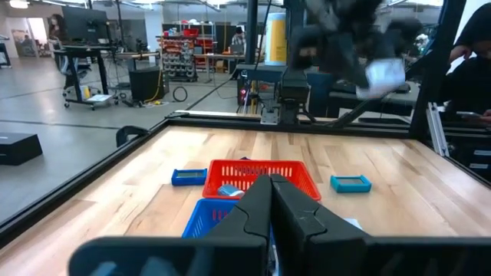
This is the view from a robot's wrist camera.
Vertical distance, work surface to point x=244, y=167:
4.7 centimeters
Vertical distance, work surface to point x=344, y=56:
22.8 centimeters
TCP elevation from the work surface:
18.8 centimeters
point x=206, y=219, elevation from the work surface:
3.8 centimeters
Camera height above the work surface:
24.7 centimeters
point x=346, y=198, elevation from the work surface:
0.0 centimeters
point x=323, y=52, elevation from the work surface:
23.1 centimeters
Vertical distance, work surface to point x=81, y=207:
0.0 centimeters
